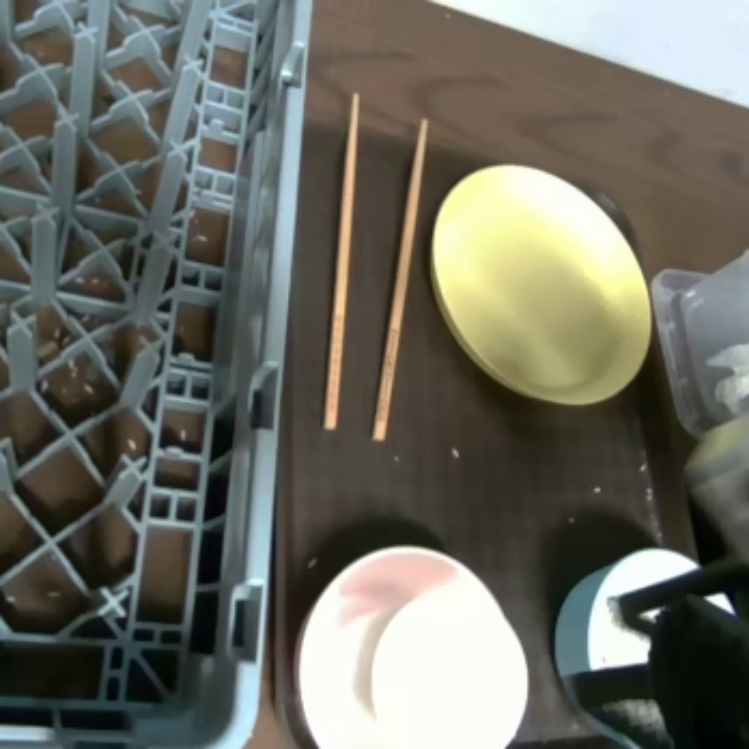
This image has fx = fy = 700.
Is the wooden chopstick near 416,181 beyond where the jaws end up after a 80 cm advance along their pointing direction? nope
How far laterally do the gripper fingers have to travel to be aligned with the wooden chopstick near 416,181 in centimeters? right: 7.3 cm
